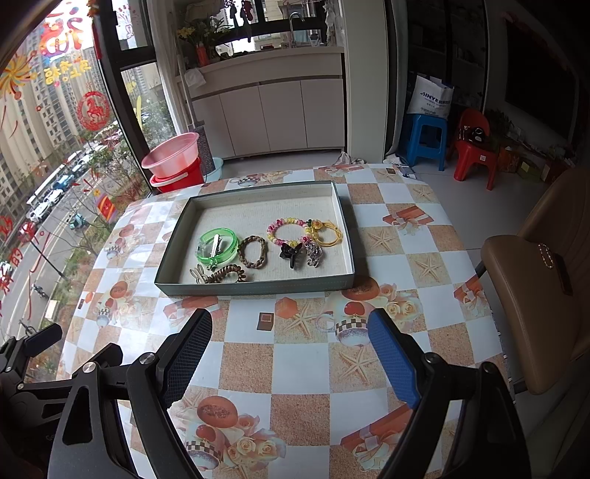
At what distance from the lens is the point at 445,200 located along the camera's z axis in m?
1.198

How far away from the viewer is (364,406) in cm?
19.8

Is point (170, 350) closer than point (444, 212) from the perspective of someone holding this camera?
Yes

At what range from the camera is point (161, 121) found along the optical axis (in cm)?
132.7

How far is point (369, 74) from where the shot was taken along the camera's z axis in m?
1.013

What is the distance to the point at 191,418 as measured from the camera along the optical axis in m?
0.202

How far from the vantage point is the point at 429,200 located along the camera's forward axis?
39.5 cm

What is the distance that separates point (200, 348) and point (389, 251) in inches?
12.14

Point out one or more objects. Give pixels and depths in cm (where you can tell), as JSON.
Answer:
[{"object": "green bangle", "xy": [217, 246]}, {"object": "brown coil tie", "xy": [224, 272]}, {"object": "tan chair", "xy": [531, 306]}, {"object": "yellow band", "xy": [328, 233]}, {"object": "shallow grey-green tray", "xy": [254, 287], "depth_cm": 29.3}, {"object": "black bow clip", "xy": [290, 252], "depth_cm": 32.5}]

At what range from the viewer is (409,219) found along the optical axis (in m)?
0.367

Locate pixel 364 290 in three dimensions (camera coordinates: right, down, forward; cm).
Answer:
(10.2, 5.2, 29.5)

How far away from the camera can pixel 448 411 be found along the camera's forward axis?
16.6cm

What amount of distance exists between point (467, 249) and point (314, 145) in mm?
1280

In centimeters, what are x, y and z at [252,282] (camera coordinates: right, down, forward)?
(-4.6, 3.9, 28.1)

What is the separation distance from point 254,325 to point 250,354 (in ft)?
0.133

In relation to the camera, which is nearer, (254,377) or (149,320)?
(254,377)

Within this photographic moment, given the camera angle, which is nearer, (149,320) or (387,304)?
(387,304)

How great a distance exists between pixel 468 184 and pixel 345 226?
169.8 centimetres
